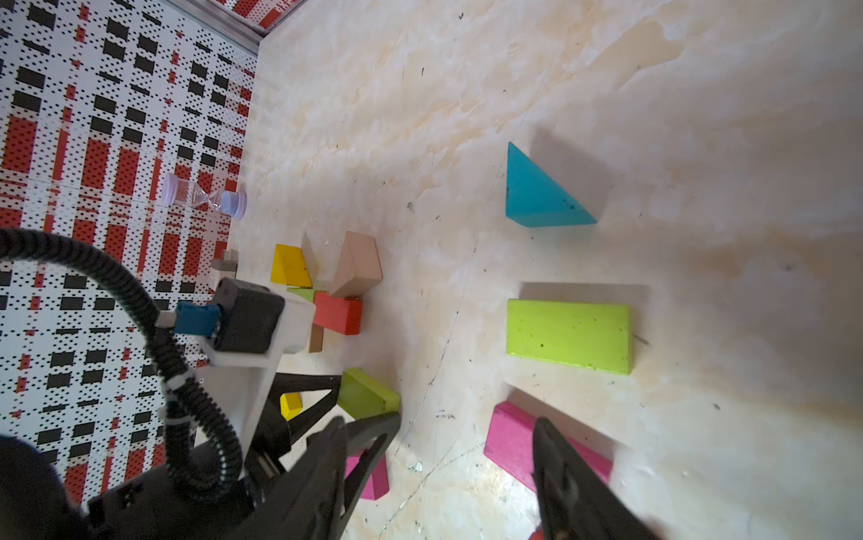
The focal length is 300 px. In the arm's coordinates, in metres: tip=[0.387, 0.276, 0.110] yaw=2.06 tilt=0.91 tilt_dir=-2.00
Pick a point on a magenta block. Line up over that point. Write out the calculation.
Magenta block: at (507, 441)
Going straight down, the gripper lands at: (543, 394)
Offset right in the image ≈ -0.018 m
Offset up in the image ≈ -0.023 m
Image right, in the arm's axes = (cos(yaw), sin(yaw)) = (cos(2.06), sin(2.06)) = (-0.470, 0.883)
Image up, in the arm's axes = (-sin(yaw), cos(yaw)) = (-0.883, -0.470)
Move = offset right × image right + offset up × image up = -0.018 × (-0.470, 0.883) + (-0.023) × (-0.883, -0.470) = (0.029, -0.005) m
New position = tip + move = (0.387, 0.276) + (0.029, -0.005) = (0.416, 0.271) m
Distance to move = √(0.029² + (-0.005)²) = 0.029 m
Lined up before the move (within 0.02 m)? 0.029 ≥ 0.02, so no
